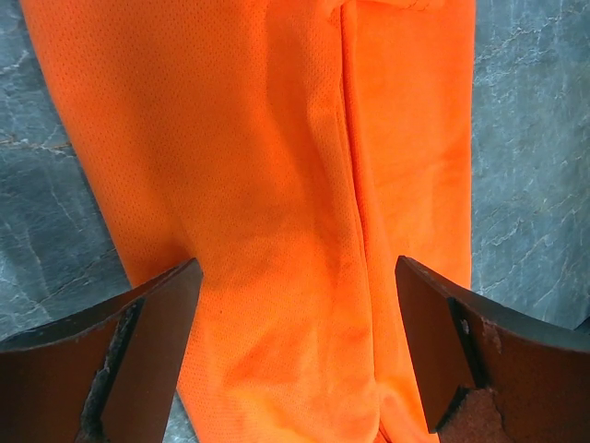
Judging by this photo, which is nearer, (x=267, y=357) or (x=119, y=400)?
(x=119, y=400)

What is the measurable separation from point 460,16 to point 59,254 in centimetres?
22.7

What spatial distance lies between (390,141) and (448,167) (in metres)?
0.055

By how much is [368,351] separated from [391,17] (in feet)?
0.563

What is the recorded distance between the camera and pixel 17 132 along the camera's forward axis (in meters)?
0.112

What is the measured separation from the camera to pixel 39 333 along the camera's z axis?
76 millimetres

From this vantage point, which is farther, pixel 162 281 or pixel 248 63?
pixel 248 63

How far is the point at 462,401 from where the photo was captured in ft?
0.292

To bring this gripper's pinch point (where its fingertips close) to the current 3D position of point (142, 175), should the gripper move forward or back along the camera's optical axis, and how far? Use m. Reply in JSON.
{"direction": "back", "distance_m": 0.020}

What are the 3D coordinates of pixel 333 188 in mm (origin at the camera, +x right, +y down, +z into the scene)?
(15, -15, 162)

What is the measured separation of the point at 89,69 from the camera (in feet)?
0.372

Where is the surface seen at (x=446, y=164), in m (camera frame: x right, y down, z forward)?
(0.092, -0.036, 0.225)

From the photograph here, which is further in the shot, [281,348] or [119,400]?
[281,348]

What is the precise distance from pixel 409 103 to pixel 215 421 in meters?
0.187

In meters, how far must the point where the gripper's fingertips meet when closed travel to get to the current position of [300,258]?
0.023

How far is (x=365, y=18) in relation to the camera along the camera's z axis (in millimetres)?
166

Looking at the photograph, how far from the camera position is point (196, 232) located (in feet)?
0.473

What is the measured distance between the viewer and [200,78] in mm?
132

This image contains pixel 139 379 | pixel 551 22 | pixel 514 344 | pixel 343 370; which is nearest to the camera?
pixel 514 344

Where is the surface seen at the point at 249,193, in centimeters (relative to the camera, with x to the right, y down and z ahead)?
(-2.2, -1.3, 15.3)

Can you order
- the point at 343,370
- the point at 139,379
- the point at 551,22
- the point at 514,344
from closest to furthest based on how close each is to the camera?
the point at 514,344 → the point at 139,379 → the point at 343,370 → the point at 551,22

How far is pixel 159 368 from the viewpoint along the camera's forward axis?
0.107m

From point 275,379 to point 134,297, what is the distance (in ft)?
0.331

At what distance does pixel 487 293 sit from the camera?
0.304 m

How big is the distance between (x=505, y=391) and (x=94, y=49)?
0.143 meters

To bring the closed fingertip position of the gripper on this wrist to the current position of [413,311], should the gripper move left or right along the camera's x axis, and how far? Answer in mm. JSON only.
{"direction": "right", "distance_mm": 41}

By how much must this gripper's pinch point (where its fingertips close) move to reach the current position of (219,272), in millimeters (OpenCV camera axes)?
(-32, 2, 4)
